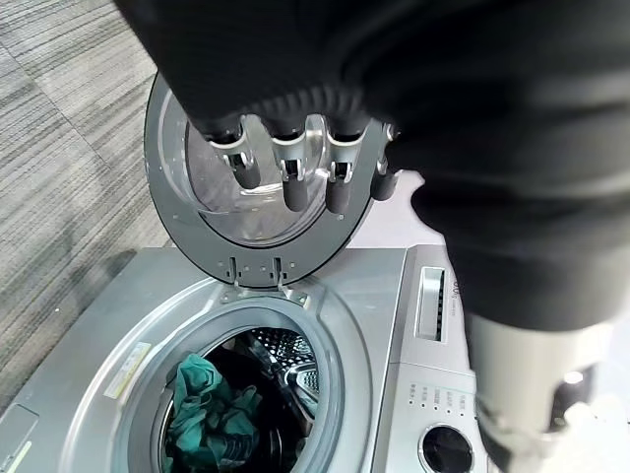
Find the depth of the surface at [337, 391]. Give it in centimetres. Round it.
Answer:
About 37 centimetres.
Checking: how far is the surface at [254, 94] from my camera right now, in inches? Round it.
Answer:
About 3 inches.
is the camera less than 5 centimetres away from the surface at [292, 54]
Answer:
No.
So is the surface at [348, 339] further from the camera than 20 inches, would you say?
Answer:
No.
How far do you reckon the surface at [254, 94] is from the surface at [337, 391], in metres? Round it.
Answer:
About 0.36 metres.
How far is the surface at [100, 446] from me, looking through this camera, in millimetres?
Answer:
About 421 millimetres.
